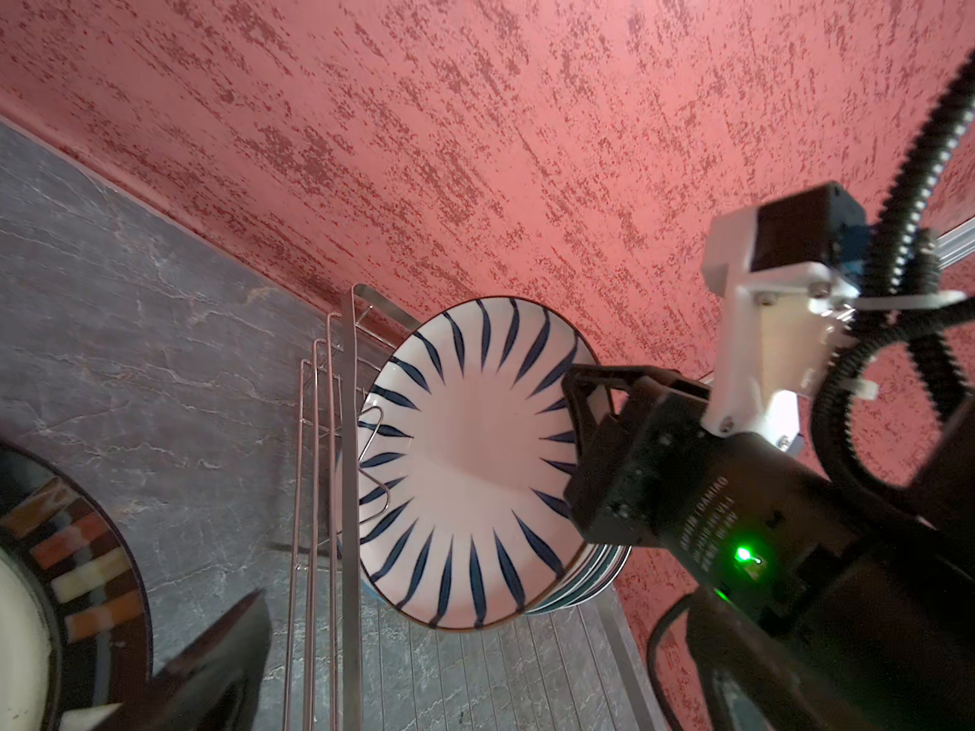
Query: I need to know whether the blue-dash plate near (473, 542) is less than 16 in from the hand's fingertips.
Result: Yes
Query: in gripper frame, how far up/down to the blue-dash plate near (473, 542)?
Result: Down 4.9 in
